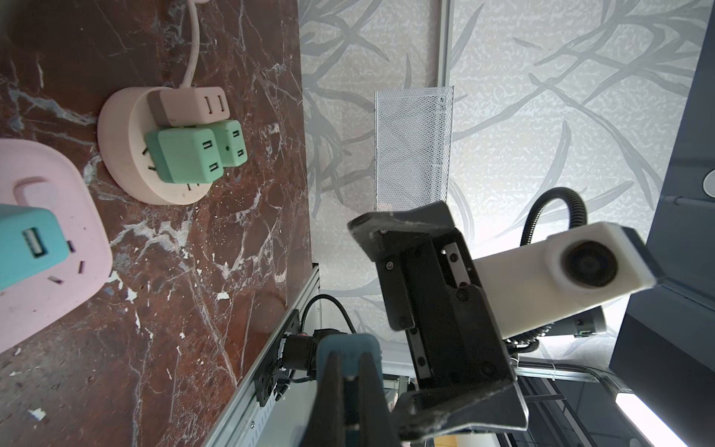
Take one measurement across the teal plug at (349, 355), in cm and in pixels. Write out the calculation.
Actual span ≈ 1.6 cm
Edge pixels: (349, 380), (350, 334)
Apparent span = √((350 - 349)² + (380 - 334)²) = 46 px
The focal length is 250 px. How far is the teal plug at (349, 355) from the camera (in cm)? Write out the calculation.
Distance = focal length × actual span / apparent span = 250 × 1.6 / 46 = 8.7 cm
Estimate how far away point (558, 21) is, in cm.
59.5
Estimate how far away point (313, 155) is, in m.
0.745
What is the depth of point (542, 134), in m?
0.657
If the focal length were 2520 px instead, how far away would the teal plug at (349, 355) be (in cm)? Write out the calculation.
Distance = focal length × actual span / apparent span = 2520 × 1.6 / 46 = 87.7 cm
